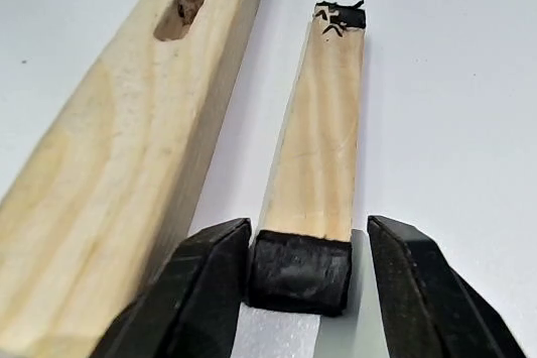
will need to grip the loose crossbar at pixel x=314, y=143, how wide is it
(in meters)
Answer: Around 0.028 m across.
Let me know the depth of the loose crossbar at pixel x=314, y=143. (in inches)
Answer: Close to 4.2 in.
